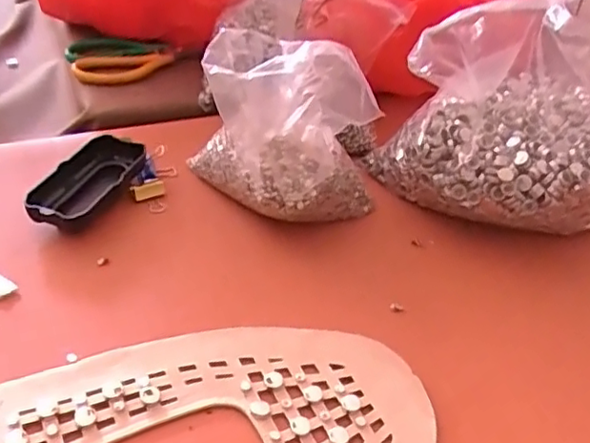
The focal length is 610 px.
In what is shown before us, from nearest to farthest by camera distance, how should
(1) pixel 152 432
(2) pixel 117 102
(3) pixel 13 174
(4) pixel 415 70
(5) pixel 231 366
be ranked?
1. (1) pixel 152 432
2. (5) pixel 231 366
3. (4) pixel 415 70
4. (3) pixel 13 174
5. (2) pixel 117 102

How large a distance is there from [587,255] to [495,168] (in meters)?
0.13

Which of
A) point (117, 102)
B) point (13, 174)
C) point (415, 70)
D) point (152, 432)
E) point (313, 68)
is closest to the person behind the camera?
point (152, 432)

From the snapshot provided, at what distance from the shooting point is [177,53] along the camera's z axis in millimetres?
706

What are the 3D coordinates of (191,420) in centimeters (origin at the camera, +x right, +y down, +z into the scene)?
(-6.1, 11.7, 35.9)

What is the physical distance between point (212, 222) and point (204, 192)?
0.04 m

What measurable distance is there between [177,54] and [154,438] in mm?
482

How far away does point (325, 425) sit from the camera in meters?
0.36

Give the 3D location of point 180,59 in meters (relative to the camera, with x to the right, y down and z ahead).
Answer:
(-0.134, -0.189, 0.709)

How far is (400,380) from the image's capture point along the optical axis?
0.38m

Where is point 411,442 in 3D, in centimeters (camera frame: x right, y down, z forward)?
(6.7, 12.8, 35.3)

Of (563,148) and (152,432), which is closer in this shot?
(152,432)

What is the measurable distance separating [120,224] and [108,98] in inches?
8.84

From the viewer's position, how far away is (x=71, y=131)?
2.062 ft

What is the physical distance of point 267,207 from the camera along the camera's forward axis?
0.47 metres

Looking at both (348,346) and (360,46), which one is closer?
(348,346)

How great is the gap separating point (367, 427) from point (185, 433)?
0.350 ft

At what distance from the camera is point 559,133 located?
1.536ft

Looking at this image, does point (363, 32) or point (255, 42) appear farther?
point (363, 32)

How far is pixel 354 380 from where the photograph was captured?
1.260ft

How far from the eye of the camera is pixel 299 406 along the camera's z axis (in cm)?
36.9

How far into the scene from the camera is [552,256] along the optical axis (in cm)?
50.9

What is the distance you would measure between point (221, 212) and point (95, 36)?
0.37 m
